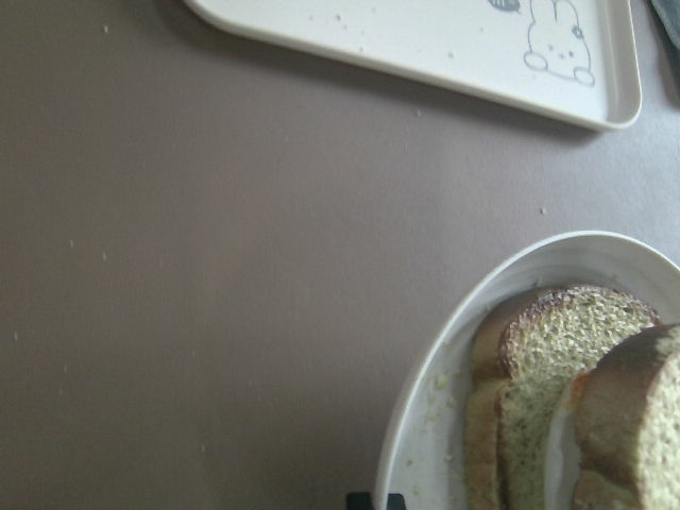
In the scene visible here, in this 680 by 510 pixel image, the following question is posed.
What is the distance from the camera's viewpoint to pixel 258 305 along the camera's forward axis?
0.747ft

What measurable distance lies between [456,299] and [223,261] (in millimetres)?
124

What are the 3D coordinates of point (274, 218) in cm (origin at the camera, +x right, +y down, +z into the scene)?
(-3.2, -1.9, 23.9)

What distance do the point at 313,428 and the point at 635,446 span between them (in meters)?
0.132

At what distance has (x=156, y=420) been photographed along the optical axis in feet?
0.667

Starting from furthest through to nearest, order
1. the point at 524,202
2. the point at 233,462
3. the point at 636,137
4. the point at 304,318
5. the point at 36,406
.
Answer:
the point at 636,137 > the point at 524,202 > the point at 304,318 > the point at 233,462 > the point at 36,406

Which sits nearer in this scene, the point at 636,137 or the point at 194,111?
the point at 194,111

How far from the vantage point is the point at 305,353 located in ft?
0.758

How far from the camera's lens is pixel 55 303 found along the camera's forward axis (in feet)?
0.653

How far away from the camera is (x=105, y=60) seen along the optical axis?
0.739ft

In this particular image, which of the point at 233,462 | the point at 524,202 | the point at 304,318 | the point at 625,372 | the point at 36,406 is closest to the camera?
the point at 625,372

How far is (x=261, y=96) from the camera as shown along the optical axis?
0.249 meters

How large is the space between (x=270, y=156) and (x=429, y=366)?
0.132 meters

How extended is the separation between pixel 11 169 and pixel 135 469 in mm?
132

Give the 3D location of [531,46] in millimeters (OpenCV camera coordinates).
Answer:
(126, -140, 325)

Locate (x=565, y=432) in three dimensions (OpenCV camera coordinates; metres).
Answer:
(0.073, 0.057, 0.161)

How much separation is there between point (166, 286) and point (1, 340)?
6.4 centimetres

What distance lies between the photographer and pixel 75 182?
0.691ft

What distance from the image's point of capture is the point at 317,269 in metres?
0.241

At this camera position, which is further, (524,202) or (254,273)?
(524,202)

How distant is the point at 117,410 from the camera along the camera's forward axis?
199 mm

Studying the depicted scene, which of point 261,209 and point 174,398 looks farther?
point 261,209

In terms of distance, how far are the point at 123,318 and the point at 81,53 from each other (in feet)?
0.398
